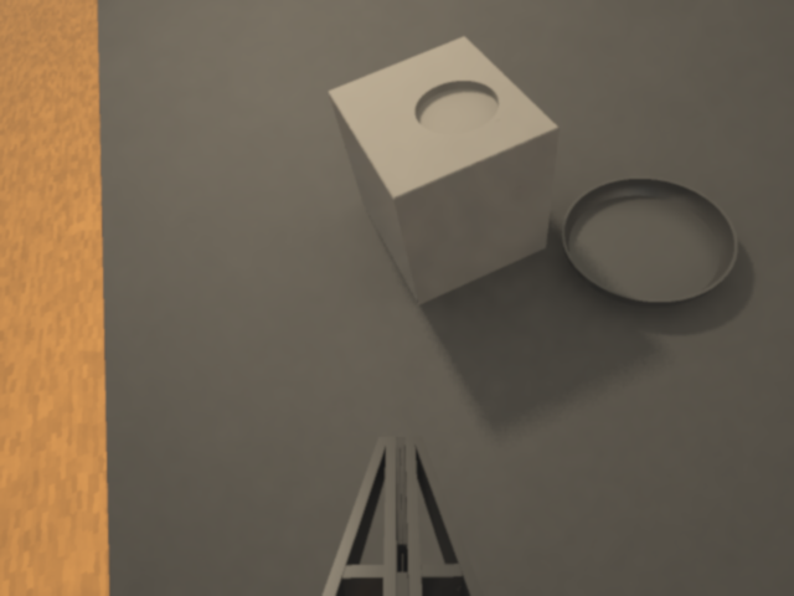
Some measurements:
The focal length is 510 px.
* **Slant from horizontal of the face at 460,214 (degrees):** 90
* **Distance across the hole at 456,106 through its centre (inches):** 1.5
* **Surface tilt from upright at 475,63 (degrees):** 90
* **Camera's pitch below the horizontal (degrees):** 55
